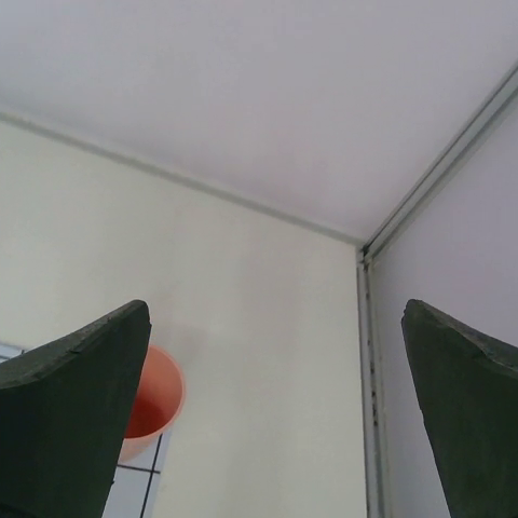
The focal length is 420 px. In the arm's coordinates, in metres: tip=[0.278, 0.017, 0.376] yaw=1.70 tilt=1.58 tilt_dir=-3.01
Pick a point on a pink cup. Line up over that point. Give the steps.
Pink cup: pixel (159, 404)
Spot straight below the gripper: (142, 497)
Error right in the image ~ -0.006 m (measured in the arm's xy plane; from this camera angle, the point appears right of the landing spot)
Error up in the image ~ 0.068 m
Image right, in the arm's axes = (cos(yaw), sin(yaw)) = (cos(1.70), sin(1.70)) = (-0.129, 0.992)
Image up, in the arm's axes = (-sin(yaw), cos(yaw)) = (-0.992, -0.129)
Move = error right * image right + error up * image up = -0.006 * (-0.129, 0.992) + 0.068 * (-0.992, -0.129) = (-0.067, -0.015) m
New position = tip + move = (0.278, 0.017) + (-0.067, -0.015) = (0.211, 0.002) m
Length of the move = sqrt((-0.067)**2 + (-0.015)**2) = 0.069 m
Already lined up (within 0.02 m)? 0.069 >= 0.02, so no
